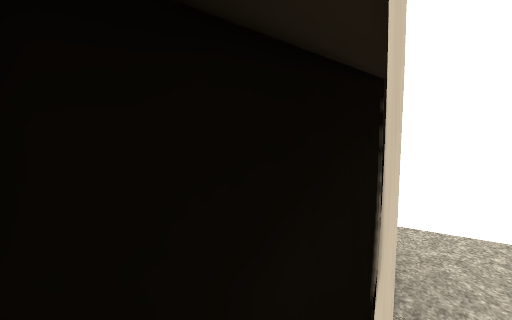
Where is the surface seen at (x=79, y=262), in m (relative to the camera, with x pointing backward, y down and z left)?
(-0.132, 0.058, 0.099)

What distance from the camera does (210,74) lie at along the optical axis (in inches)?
8.44

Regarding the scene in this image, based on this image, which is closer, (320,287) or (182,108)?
(182,108)

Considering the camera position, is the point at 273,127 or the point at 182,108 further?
the point at 273,127

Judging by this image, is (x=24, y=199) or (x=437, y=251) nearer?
(x=24, y=199)

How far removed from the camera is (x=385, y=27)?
323mm

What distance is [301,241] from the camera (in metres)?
0.437

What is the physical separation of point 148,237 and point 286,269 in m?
0.278

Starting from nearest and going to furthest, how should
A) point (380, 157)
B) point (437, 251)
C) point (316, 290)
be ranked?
point (316, 290)
point (380, 157)
point (437, 251)

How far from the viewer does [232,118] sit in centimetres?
24.5

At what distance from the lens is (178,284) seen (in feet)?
0.632

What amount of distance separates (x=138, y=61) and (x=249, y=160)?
15.4 centimetres

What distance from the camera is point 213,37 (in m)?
0.216

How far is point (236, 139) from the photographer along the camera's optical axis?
0.827ft

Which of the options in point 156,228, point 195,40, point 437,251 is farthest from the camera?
point 437,251

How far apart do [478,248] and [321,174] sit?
3.046 meters

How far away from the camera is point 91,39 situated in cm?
13.2

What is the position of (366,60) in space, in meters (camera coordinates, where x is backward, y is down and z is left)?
(-0.657, -0.279, -0.310)

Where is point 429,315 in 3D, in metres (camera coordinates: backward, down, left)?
(-1.801, 1.194, -1.333)

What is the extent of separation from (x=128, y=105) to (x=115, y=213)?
0.069 m

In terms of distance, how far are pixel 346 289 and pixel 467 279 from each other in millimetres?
2061

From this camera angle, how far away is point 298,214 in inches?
16.46

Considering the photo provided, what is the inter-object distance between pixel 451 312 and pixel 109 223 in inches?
101.15
